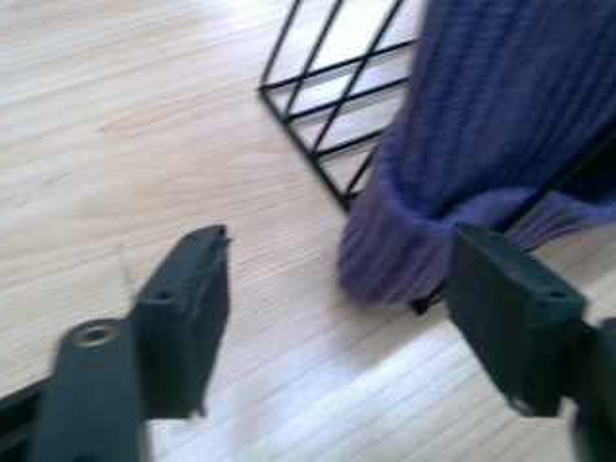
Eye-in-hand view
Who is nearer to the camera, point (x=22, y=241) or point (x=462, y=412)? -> point (x=462, y=412)
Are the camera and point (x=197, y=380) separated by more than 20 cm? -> No
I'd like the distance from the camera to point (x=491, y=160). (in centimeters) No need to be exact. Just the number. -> 13
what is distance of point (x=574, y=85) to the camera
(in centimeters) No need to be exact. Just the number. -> 13
